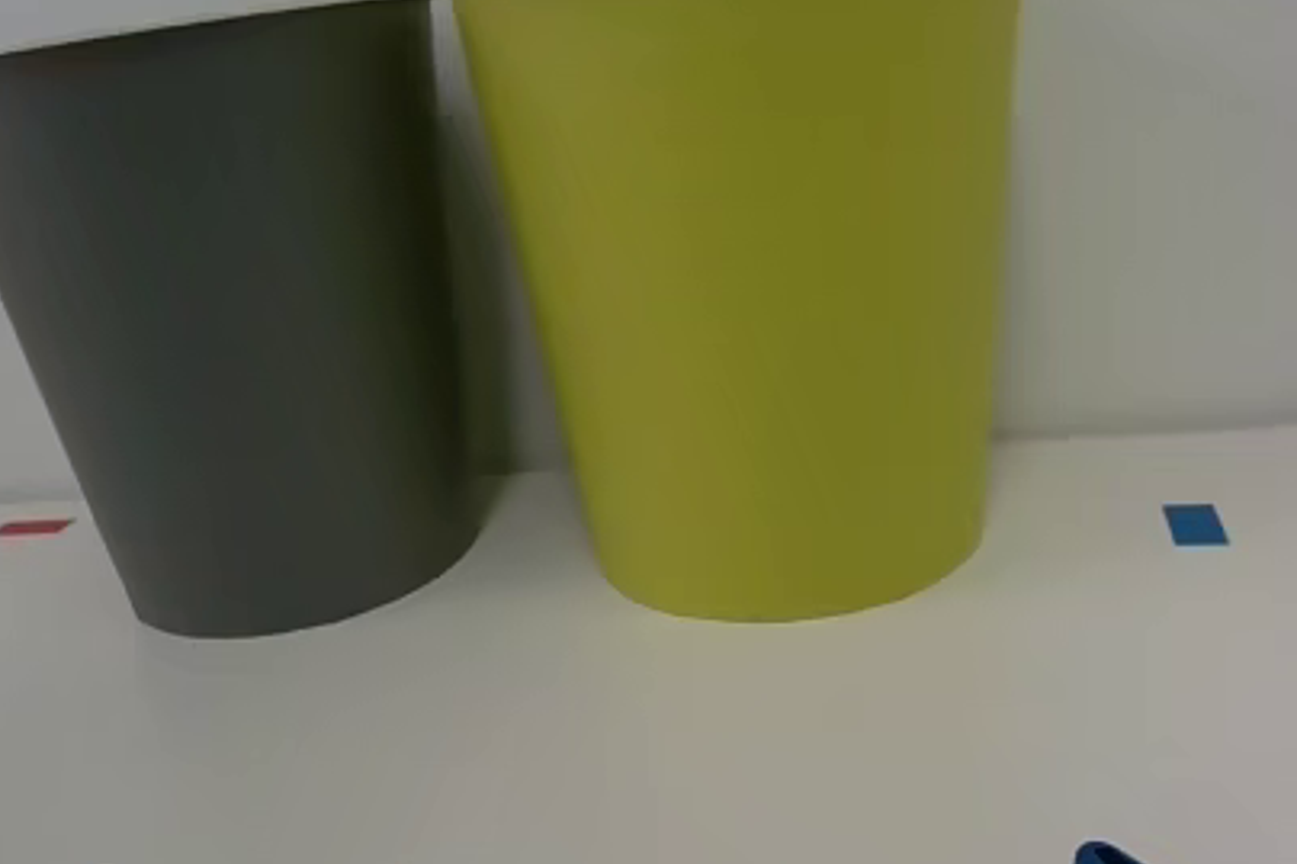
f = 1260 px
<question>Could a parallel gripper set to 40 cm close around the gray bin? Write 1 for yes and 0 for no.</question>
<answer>1</answer>
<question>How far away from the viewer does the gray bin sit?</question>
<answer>approx. 45.1 cm</answer>
